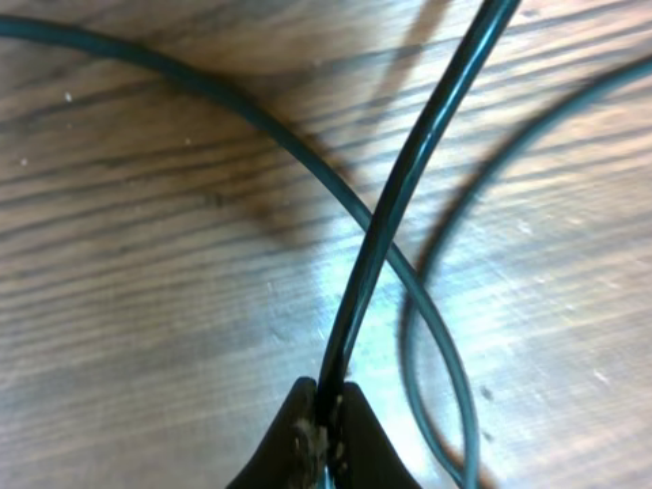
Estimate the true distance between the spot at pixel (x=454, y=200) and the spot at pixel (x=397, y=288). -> About 2.9 centimetres
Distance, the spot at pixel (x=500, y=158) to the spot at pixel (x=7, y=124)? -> About 11.5 centimetres
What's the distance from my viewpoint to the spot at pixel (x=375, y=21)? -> About 9.4 centimetres
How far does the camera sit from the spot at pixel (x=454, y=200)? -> About 11.4 centimetres
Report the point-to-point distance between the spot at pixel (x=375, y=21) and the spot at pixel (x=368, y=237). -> About 4.7 centimetres
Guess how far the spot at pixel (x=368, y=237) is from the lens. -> About 8.9 centimetres
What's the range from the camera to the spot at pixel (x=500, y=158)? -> About 11.0 centimetres
